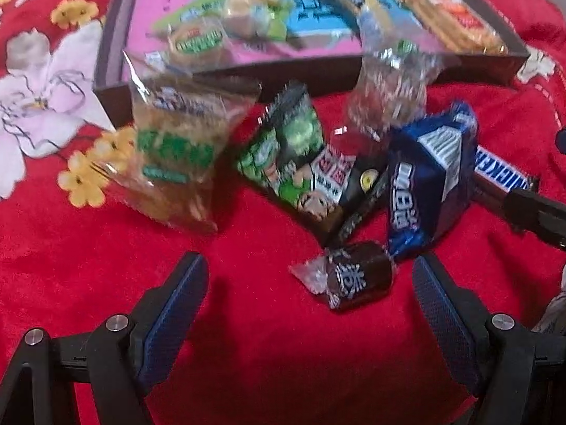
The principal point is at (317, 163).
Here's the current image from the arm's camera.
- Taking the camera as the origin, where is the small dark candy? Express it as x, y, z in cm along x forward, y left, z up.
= 12.8, -1.8, -4.3
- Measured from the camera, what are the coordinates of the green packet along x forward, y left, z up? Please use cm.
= 13.8, 0.9, 0.8
